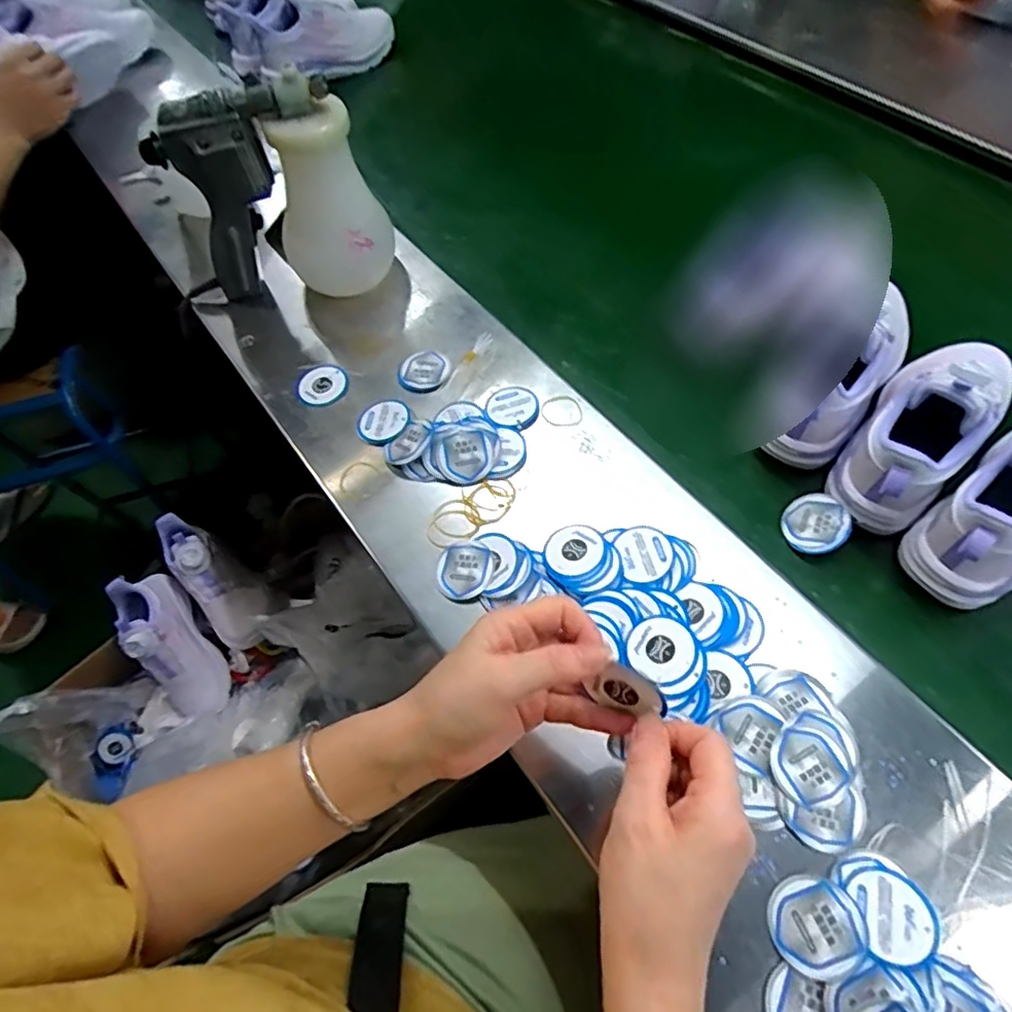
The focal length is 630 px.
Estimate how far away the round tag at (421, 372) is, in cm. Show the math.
Opposite edges: (397, 373), (450, 373)
Actual span across the view: about 5.1 cm
Span in pixels = 450 - 397 = 53 px
Distance from the camera = focal length * actual span / span in pixels = 630 * 5.1 / 53 = 60.6 cm
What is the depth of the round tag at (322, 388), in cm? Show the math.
Opposite edges: (296, 385), (348, 385)
Actual span across the view: about 5.0 cm
Span in pixels = 348 - 296 = 52 px
Distance from the camera = focal length * actual span / span in pixels = 630 * 5.0 / 52 = 60.6 cm
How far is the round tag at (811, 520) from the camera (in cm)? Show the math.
Opposite edges: (780, 524), (852, 524)
Actual span across the view: about 5.9 cm
Span in pixels = 852 - 780 = 72 px
Distance from the camera = focal length * actual span / span in pixels = 630 * 5.9 / 72 = 51.6 cm
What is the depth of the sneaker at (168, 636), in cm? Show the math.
Opposite edges: (122, 578), (204, 713)
Actual span across the view: about 22.0 cm
Span in pixels = sqrt((204 - 122)^2 + (713 - 578)^2) = 158 px
Distance from the camera = focal length * actual span / span in pixels = 630 * 22.0 / 158 = 87.7 cm
